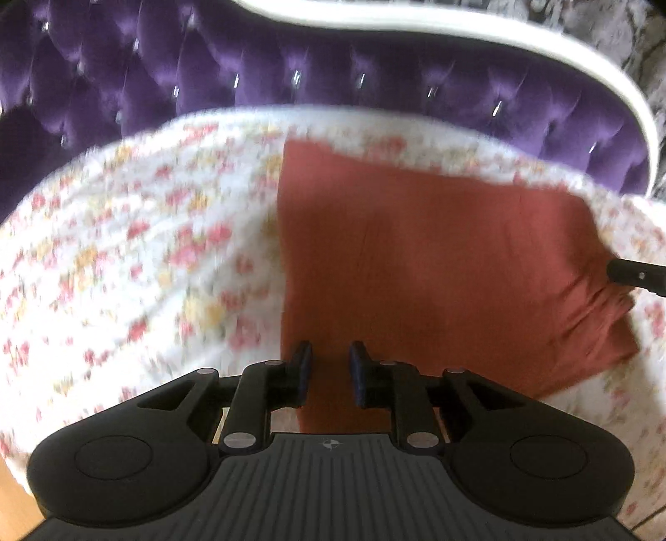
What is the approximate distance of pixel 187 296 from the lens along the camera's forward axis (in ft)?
0.705

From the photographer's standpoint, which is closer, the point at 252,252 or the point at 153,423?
the point at 153,423

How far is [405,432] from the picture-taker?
2.48 inches

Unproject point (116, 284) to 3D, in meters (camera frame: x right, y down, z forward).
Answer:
(-0.183, 0.006, 0.219)

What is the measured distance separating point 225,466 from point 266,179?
28.7 centimetres

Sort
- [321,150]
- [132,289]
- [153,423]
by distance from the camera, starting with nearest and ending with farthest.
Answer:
[153,423], [132,289], [321,150]

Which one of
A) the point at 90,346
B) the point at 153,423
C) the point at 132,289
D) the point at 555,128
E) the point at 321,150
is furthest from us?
the point at 555,128

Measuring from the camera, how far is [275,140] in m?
0.349

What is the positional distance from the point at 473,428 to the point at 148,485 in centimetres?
7.1

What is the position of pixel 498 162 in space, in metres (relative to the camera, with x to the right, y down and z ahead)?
(0.219, -0.151, 0.342)

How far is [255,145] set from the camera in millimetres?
344

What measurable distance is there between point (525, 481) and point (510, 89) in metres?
0.466

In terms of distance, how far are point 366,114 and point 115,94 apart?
1.362 feet

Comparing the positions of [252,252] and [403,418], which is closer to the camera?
[403,418]

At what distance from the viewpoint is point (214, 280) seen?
8.79 inches

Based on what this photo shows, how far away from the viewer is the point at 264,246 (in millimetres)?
245

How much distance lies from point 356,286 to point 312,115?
12.32 inches

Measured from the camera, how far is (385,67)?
0.356m

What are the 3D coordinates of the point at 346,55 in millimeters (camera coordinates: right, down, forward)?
(23, -313, 356)

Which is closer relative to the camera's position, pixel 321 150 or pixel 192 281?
pixel 192 281

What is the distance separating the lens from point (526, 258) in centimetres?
19.2

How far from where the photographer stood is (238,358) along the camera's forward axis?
0.189 meters

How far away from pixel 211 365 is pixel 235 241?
0.350 feet
